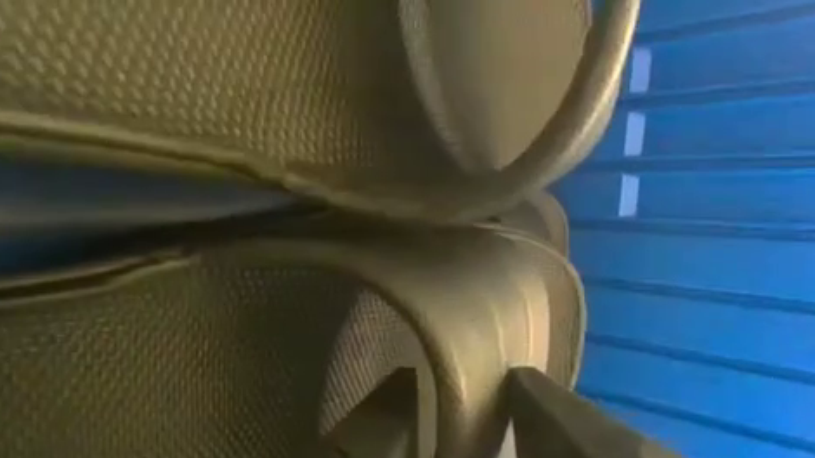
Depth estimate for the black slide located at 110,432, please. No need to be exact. 9 cm.
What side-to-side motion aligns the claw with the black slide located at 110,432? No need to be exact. 6 cm to the left.
